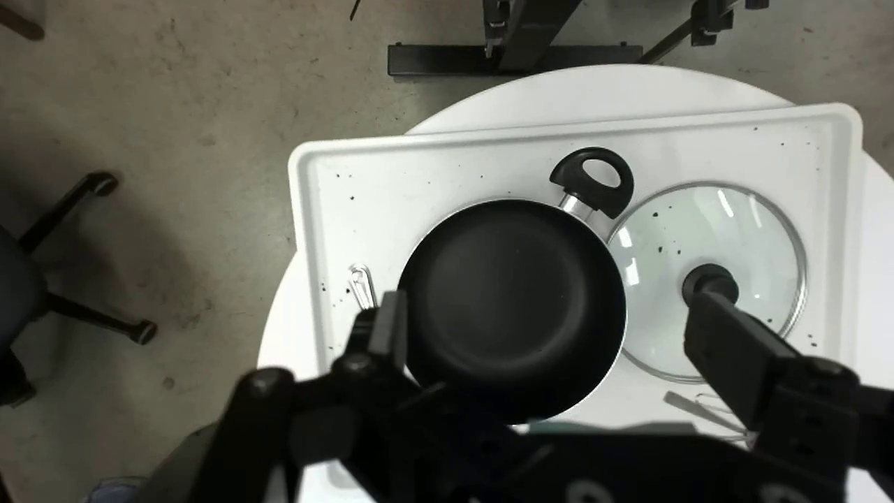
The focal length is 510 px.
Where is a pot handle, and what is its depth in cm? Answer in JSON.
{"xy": [606, 198], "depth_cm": 52.5}
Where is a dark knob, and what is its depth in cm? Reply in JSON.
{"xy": [709, 278], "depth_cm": 61.3}
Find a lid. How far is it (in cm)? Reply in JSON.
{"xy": [706, 232], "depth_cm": 62.4}
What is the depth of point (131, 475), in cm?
161.9
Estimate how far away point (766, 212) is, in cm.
61.7
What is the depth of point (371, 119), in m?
1.42
